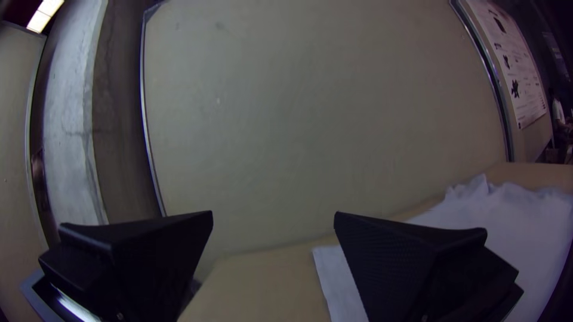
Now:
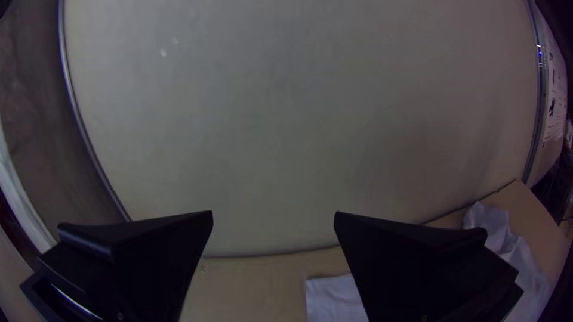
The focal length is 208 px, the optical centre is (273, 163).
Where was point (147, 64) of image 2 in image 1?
[199, 95]
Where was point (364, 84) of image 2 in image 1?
[327, 100]
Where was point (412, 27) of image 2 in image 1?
[353, 61]
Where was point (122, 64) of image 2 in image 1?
[181, 95]
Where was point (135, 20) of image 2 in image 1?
[192, 69]
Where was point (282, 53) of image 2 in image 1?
[278, 88]
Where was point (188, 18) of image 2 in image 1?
[226, 71]
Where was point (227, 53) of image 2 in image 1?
[248, 90]
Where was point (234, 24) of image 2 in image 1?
[251, 74]
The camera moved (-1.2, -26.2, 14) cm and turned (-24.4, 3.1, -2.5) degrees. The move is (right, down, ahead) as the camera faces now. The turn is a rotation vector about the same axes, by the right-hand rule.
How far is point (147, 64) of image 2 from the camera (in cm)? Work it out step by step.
In image 1: (199, 95)
Lens distortion: too large to triangulate
Estimated depth ≈ 29.9 cm
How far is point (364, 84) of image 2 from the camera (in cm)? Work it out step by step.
In image 1: (327, 100)
Lens distortion: too large to triangulate
Estimated depth ≈ 31.0 cm
